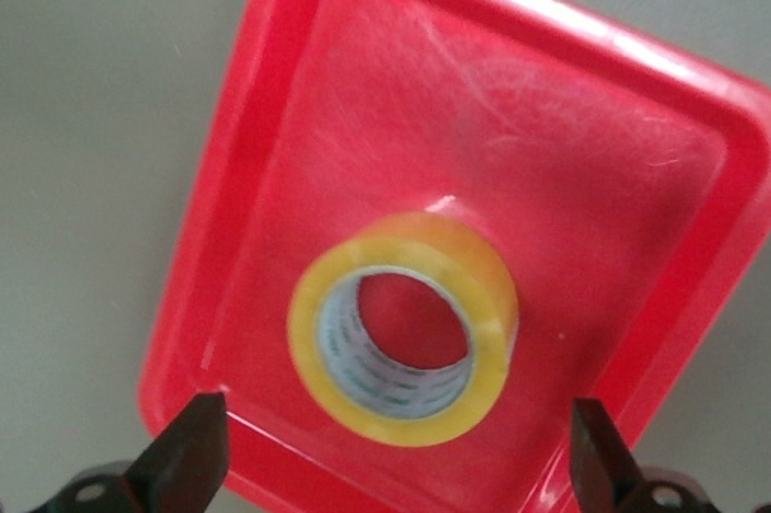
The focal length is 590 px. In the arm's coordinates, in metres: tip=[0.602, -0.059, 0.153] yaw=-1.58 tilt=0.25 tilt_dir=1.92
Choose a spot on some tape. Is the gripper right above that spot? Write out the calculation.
Tape: at (479, 276)
Going straight down, the gripper lands at: (472, 283)
Offset right in the picture: about 0.002 m
Offset up in the picture: about 0.001 m
Picture right, in the arm's axes = (cos(yaw), sin(yaw)) = (cos(-1.58), sin(-1.58)) = (-0.009, -1.000)
Picture up, in the arm's axes = (-sin(yaw), cos(yaw)) = (1.000, -0.009)
Move = offset right * picture right + offset up * picture up = 0.002 * (-0.009, -1.000) + 0.001 * (1.000, -0.009) = (0.001, -0.002) m
Goal = tip + move = (0.602, -0.059) + (0.001, -0.002) = (0.603, -0.061) m
Distance to move = sqrt(0.001^2 + (-0.002)^2) = 0.002 m
Lined up (within 0.02 m)? 0.002 < 0.02, so yes
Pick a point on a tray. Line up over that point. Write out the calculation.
Tray: at (560, 136)
Going straight down, the gripper lands at: (472, 283)
Offset right in the picture: about 0.036 m
Offset up in the picture: about 0.061 m
Picture right, in the arm's axes = (cos(yaw), sin(yaw)) = (cos(-1.58), sin(-1.58)) = (-0.009, -1.000)
Picture up, in the arm's axes = (-sin(yaw), cos(yaw)) = (1.000, -0.009)
Move = offset right * picture right + offset up * picture up = 0.036 * (-0.009, -1.000) + 0.061 * (1.000, -0.009) = (0.061, -0.037) m
Goal = tip + move = (0.602, -0.059) + (0.061, -0.037) = (0.663, -0.096) m
Distance to move = sqrt(0.061^2 + (-0.037)^2) = 0.071 m
Already lined up (within 0.02 m)? 0.071 >= 0.02, so no
